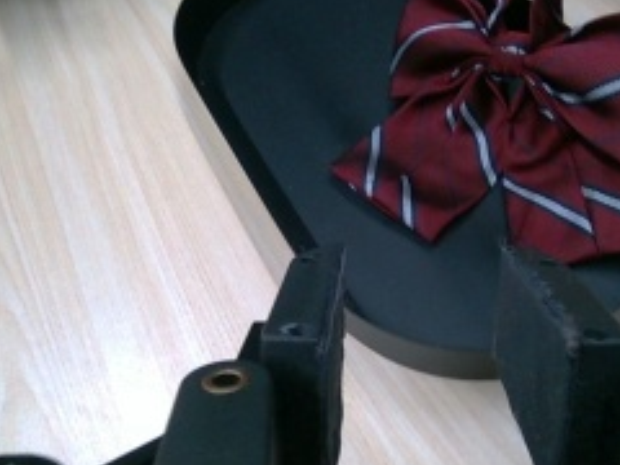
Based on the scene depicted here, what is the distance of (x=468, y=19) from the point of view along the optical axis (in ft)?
0.795

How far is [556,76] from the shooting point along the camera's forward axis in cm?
20.6

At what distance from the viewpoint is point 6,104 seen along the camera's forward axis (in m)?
0.358

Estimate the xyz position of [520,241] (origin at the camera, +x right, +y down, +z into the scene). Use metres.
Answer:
(0.084, 0.004, 0.216)

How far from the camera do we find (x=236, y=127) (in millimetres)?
294

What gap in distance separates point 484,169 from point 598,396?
18.3 centimetres

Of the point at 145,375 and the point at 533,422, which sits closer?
the point at 533,422

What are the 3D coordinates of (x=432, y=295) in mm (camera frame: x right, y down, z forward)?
(49, 25, 217)

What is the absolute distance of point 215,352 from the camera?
22.9cm

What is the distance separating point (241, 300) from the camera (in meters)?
0.239

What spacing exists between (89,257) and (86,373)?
6.0cm

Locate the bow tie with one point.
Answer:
[523, 133]

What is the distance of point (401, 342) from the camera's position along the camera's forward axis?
189 millimetres

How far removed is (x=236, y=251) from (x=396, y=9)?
0.564 feet

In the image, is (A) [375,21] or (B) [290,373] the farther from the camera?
(A) [375,21]

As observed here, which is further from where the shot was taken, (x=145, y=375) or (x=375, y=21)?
(x=375, y=21)

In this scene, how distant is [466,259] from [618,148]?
7.0 centimetres

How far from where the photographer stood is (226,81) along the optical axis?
1.047 ft
